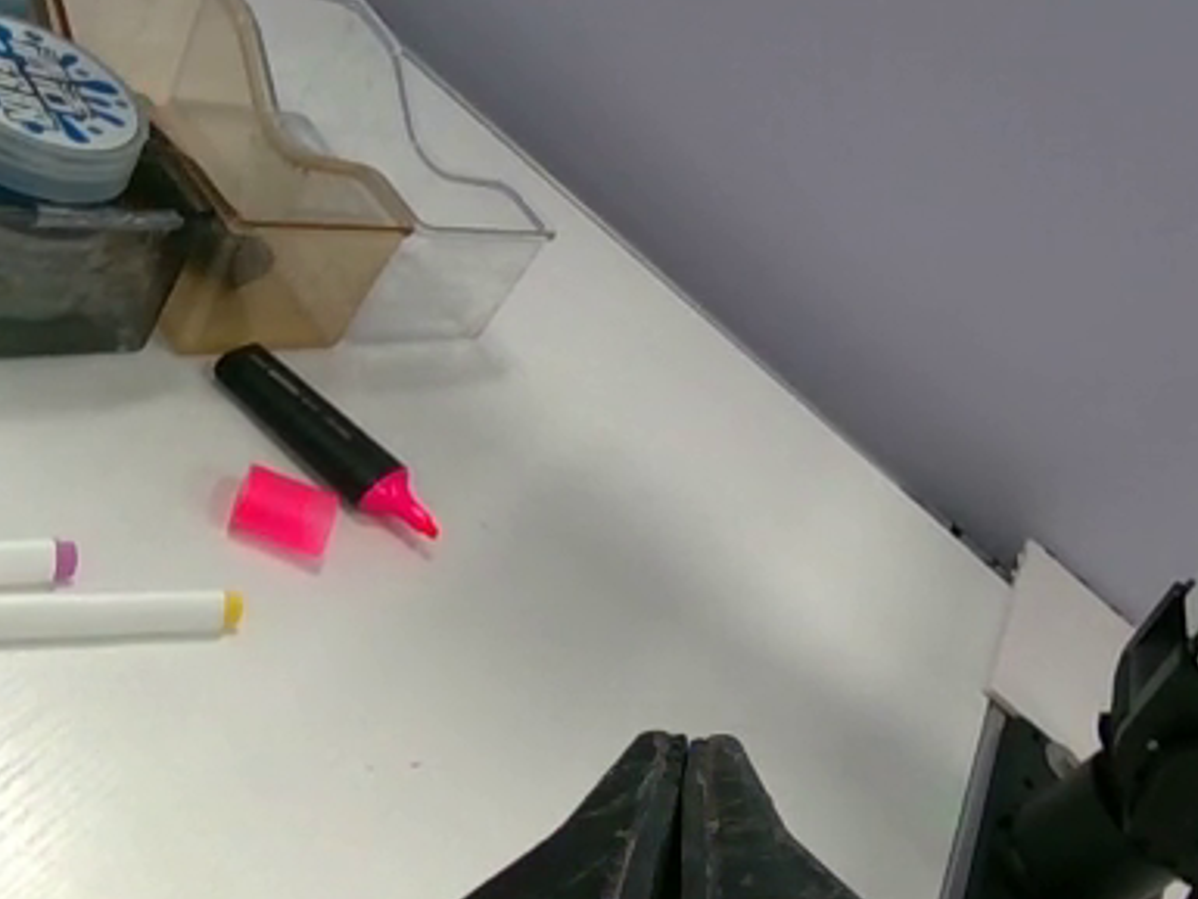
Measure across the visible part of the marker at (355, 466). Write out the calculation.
Real size ≈ 9.8 cm
Endpoints: (225, 356), (436, 535)
Apparent size = √((436 - 225)² + (535 - 356)²) = 277 px
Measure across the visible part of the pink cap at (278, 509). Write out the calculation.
Real size ≈ 3.1 cm
Endpoints: (236, 495), (330, 528)
Apparent size = √((330 - 236)² + (528 - 495)²) = 100 px
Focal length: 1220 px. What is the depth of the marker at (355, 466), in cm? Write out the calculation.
Distance = focal length · real size / apparent size = 1220 · 9.8 / 277 = 43.2 cm
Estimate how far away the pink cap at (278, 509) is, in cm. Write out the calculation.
Distance = focal length · real size / apparent size = 1220 · 3.1 / 100 = 37.8 cm
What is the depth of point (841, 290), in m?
0.74
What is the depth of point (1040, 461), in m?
0.76
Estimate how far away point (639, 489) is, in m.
0.56
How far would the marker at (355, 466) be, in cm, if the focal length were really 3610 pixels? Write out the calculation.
Distance = focal length · real size / apparent size = 3610 · 9.8 / 277 = 127.7 cm
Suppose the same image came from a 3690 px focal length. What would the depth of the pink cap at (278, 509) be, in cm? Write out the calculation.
Distance = focal length · real size / apparent size = 3690 · 3.1 / 100 = 114.4 cm
